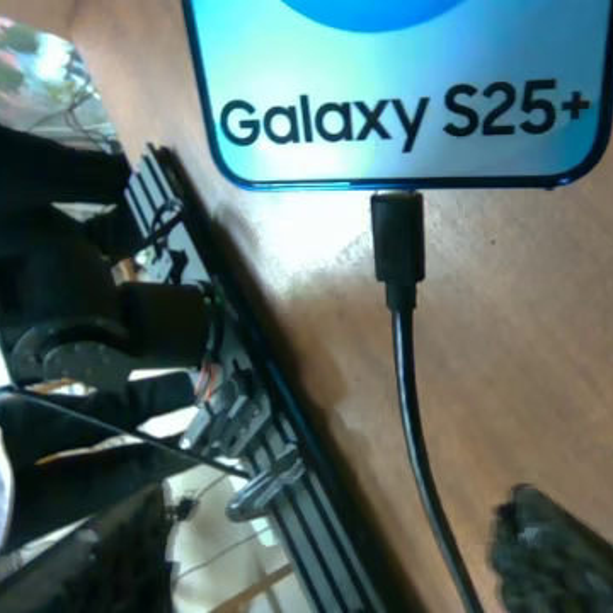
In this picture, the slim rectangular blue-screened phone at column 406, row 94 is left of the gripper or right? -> Right
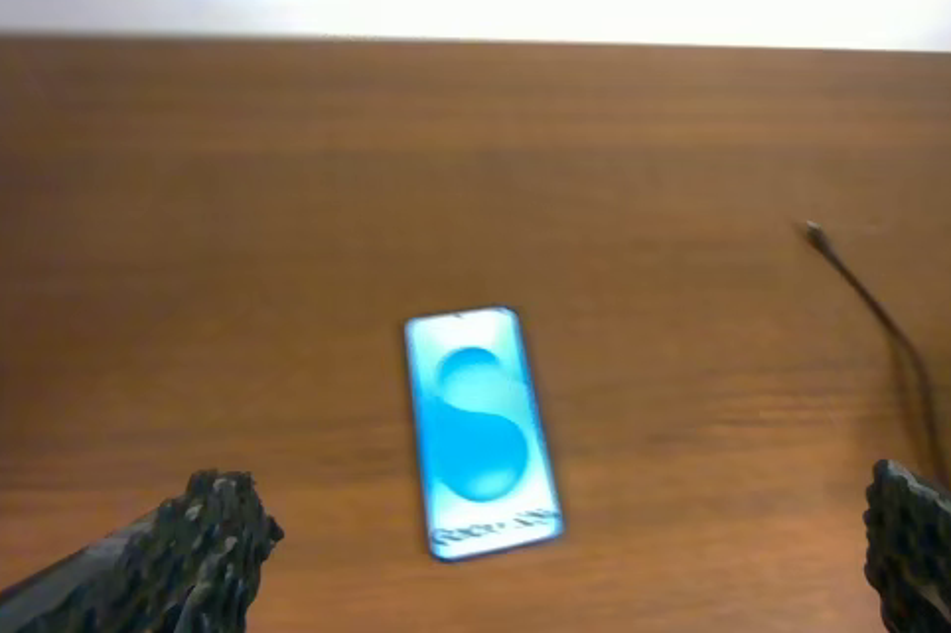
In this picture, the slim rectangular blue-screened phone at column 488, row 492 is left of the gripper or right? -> Left
